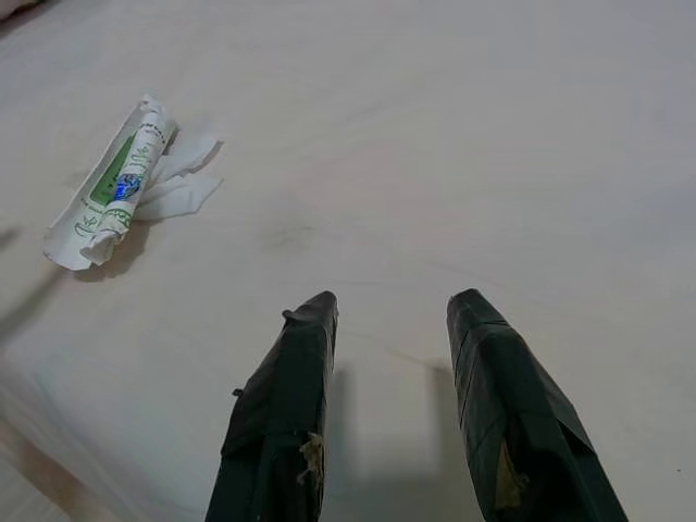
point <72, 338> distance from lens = 7.2 in
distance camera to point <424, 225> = 7.6 in
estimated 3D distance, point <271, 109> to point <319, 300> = 8.2 in
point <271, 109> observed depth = 11.1 in
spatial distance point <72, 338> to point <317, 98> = 7.6 in
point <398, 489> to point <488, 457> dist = 2.4 in
